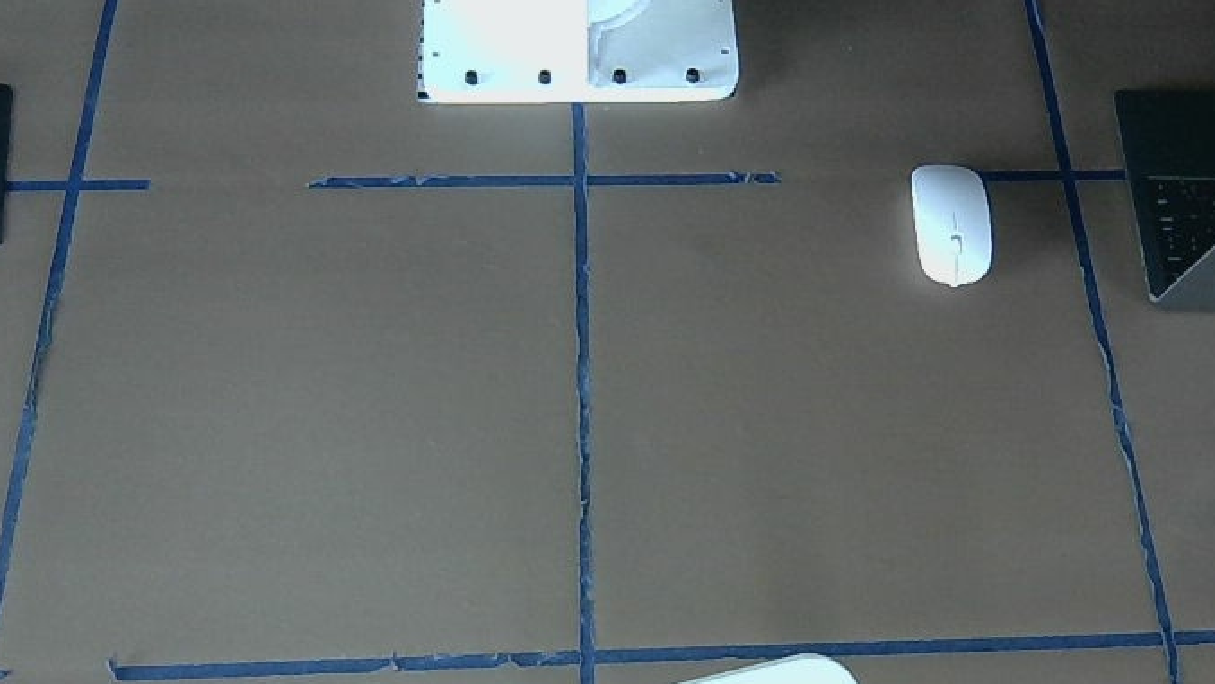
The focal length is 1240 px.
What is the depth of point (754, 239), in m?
0.98
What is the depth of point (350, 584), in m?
0.85
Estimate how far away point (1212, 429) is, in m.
0.93
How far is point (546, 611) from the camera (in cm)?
84.8
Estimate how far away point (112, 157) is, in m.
0.99
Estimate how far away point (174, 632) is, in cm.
82.9
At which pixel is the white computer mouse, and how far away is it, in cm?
(950, 203), 97.5 cm
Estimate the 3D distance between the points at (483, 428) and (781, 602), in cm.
25.0
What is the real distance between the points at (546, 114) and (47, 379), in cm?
43.8
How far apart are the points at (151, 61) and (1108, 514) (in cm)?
84.1
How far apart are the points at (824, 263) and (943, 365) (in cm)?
12.5
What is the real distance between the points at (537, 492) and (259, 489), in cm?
19.6
